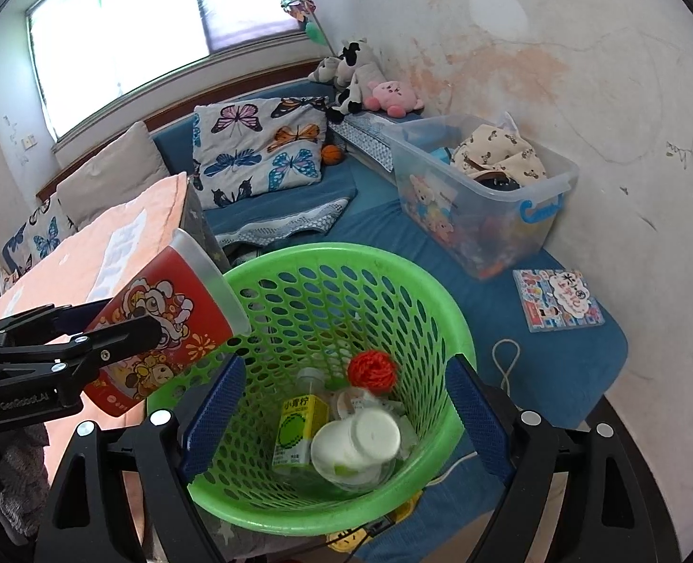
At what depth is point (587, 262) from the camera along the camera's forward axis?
53.0 cm

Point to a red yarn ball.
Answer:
(372, 371)

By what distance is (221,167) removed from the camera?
1058 millimetres

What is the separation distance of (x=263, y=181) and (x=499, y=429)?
1112 millimetres

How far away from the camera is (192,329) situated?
5.86 inches

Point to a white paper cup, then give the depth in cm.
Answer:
[357,447], 22.6 cm

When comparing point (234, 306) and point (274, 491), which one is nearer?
point (234, 306)

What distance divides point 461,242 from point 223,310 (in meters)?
0.55

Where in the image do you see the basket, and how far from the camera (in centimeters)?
(456, 333), 20.2 centimeters

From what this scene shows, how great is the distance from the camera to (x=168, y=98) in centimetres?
136.4

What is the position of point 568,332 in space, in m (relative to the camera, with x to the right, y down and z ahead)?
(0.461, 0.106, 0.471)

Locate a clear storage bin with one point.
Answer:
[485, 201]

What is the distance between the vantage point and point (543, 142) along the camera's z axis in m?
0.53

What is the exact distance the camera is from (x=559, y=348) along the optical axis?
1.491 feet

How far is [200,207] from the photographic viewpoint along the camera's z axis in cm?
54.6

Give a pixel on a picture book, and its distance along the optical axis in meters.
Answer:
(561, 299), 0.521 meters

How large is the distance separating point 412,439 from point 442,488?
0.19m

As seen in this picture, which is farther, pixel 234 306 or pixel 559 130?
pixel 559 130

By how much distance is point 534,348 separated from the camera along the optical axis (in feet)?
1.54

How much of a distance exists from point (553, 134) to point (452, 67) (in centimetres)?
40.1

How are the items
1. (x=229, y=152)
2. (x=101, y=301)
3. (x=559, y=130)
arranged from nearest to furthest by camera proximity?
(x=101, y=301) → (x=559, y=130) → (x=229, y=152)

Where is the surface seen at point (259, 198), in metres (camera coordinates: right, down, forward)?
(-0.327, -0.313, 1.032)

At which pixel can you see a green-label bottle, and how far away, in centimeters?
(300,423), 31.0 centimeters
